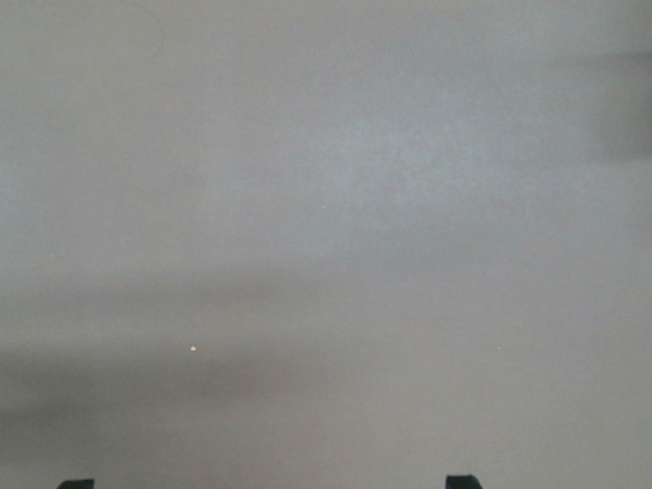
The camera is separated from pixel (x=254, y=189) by 23 in.
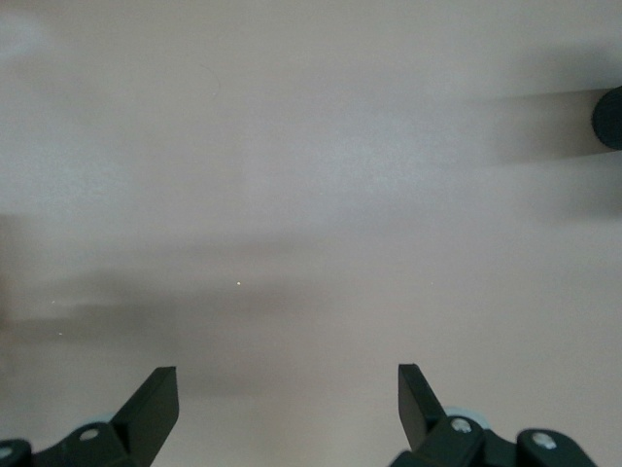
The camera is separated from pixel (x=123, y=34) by 22 in.
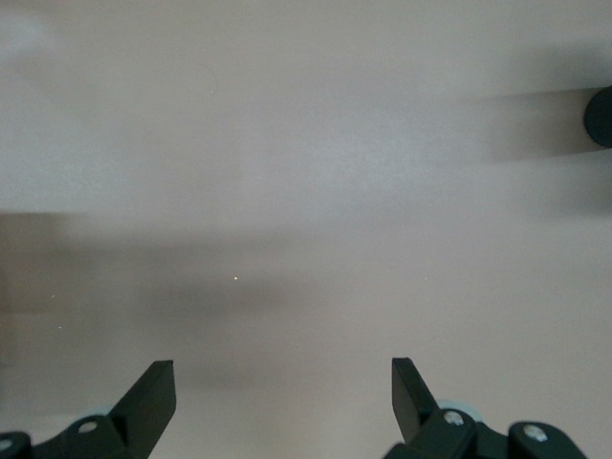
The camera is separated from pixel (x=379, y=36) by 22 in.
